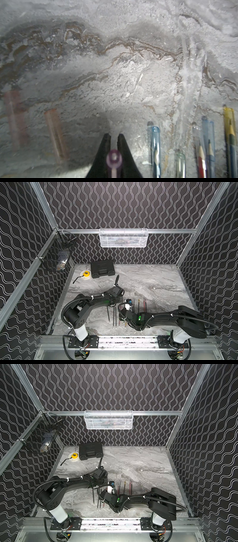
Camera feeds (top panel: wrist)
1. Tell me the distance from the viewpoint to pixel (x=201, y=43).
It's 14.6 centimeters away.
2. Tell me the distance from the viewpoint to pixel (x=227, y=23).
It's 16.0 centimeters away.
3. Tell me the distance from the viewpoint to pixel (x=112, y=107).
It's 11.0 centimeters away.
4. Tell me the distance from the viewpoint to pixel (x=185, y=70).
It's 13.6 centimeters away.
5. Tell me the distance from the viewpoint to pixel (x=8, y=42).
It's 8.5 centimeters away.
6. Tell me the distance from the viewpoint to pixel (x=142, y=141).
It's 11.8 centimeters away.
